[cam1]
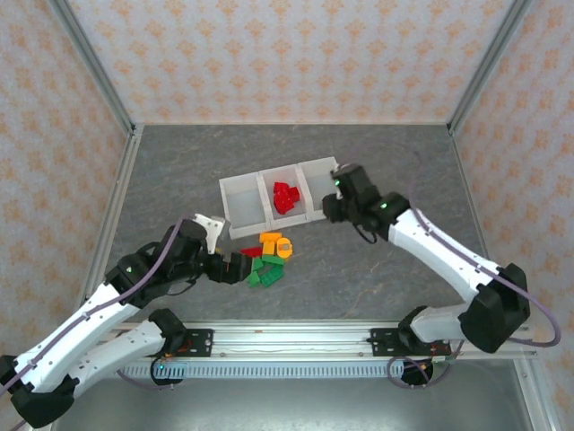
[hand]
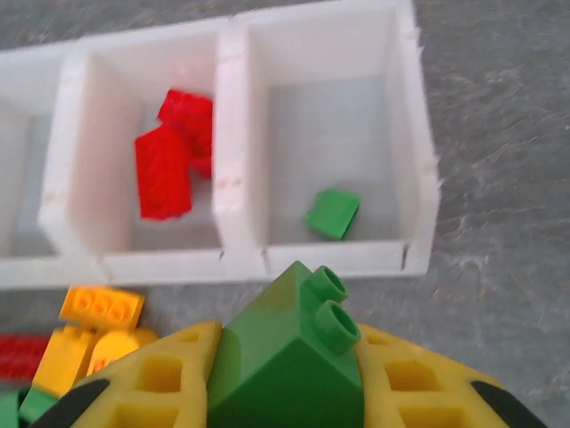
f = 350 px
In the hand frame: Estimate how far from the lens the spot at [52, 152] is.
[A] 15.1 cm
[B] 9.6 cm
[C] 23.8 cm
C

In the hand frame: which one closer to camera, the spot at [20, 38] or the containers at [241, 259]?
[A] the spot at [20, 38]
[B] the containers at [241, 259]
B

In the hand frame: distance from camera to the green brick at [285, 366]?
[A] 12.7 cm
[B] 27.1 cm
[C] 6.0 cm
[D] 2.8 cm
C

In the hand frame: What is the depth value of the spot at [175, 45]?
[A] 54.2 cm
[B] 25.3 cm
B

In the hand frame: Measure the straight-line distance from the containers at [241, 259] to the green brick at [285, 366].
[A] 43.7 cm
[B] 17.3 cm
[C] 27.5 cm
B

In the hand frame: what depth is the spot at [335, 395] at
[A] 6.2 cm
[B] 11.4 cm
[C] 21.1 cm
A

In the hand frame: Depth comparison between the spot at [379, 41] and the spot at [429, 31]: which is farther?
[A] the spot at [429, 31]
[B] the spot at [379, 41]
A

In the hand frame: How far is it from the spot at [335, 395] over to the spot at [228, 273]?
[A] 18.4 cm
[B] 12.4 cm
A

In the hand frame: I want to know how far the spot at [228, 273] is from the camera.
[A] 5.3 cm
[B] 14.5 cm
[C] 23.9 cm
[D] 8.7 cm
C

